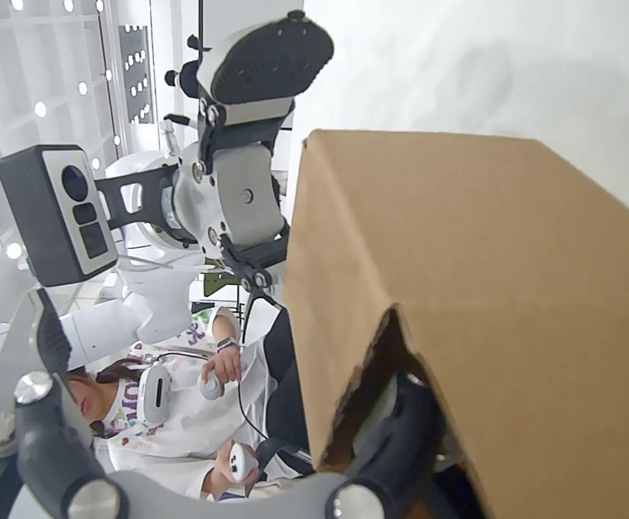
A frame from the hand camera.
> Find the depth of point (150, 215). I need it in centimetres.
I'd estimate 23.1 cm.
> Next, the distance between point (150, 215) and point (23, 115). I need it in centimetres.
Around 548.1 cm.
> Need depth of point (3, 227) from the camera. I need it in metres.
It's 3.752 m away.
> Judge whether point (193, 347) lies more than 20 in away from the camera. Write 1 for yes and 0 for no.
1
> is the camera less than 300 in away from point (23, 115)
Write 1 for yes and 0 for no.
1
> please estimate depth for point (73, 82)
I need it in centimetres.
It's about 471.3 cm away.
